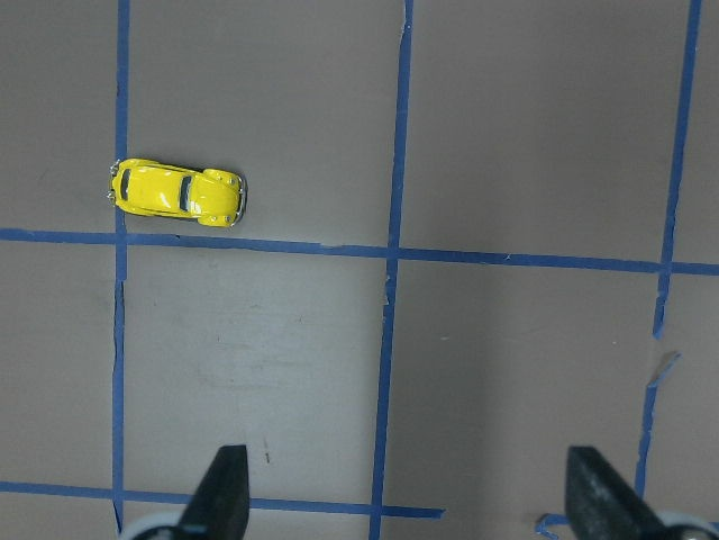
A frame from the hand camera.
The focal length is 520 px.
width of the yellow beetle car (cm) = 4
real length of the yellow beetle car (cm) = 11
